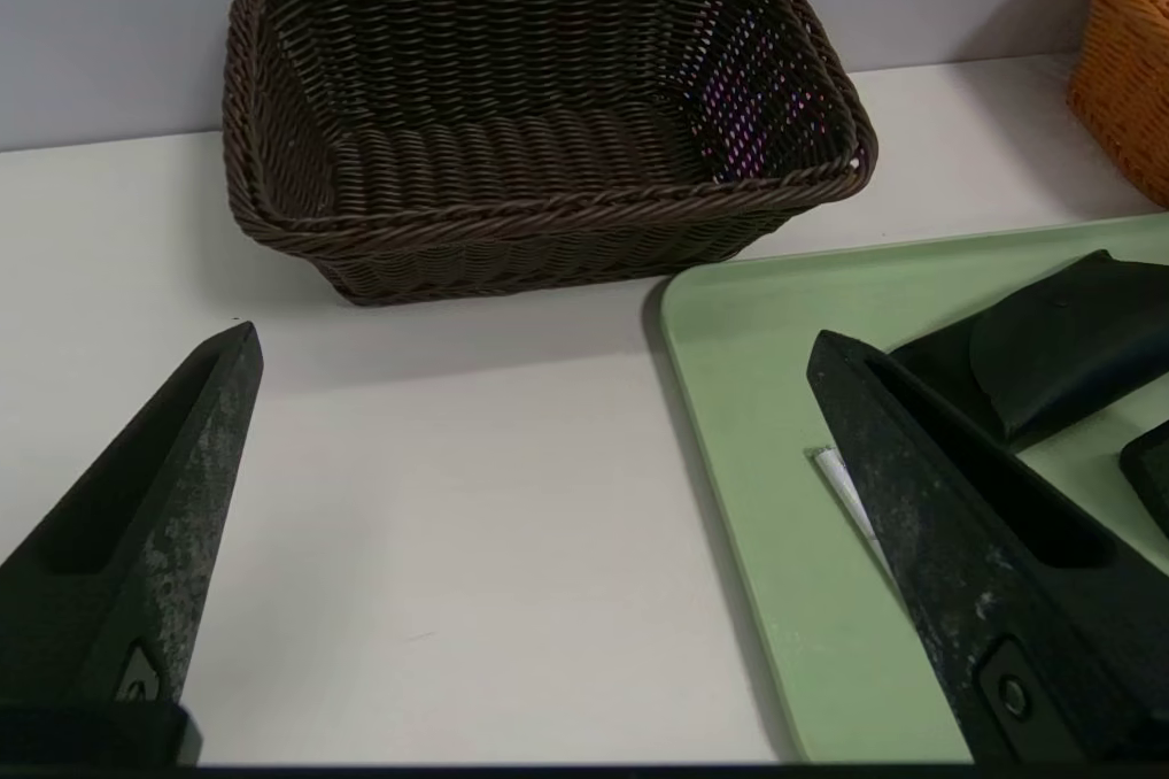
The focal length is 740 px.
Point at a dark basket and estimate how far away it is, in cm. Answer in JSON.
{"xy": [525, 120], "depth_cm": 47.5}
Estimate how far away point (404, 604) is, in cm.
32.9
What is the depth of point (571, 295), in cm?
41.9
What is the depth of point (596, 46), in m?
0.46
